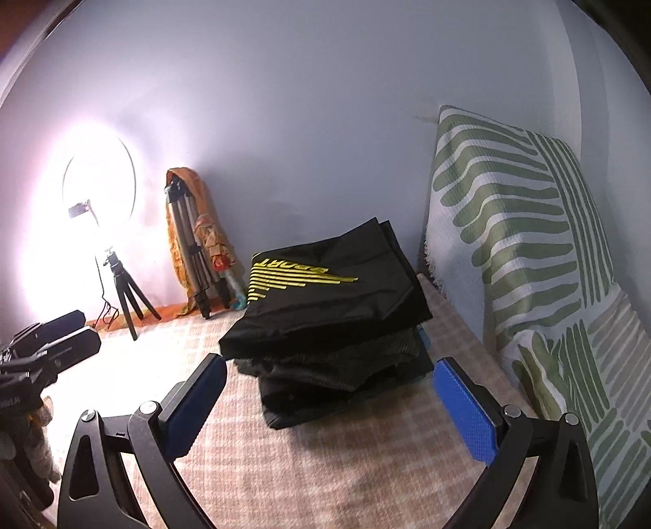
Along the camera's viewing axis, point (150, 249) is 45.7 cm out.
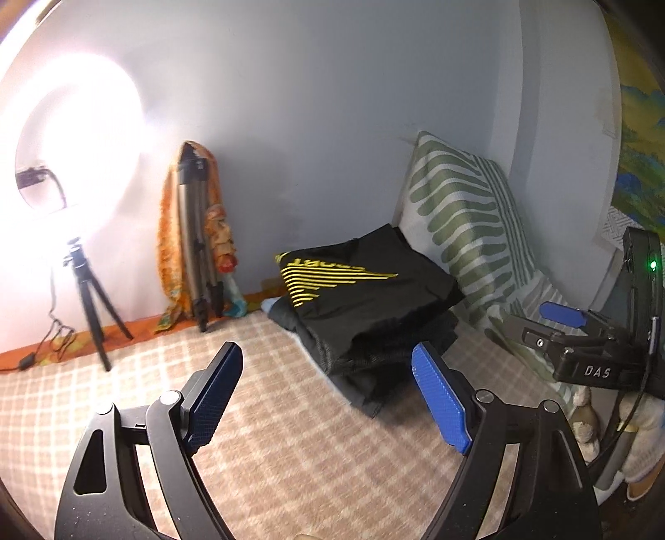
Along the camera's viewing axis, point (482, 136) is 72.6 cm out.
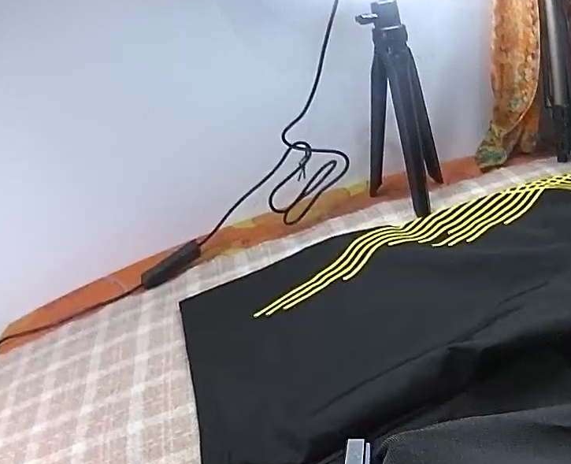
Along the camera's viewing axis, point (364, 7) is 46.0 cm out.
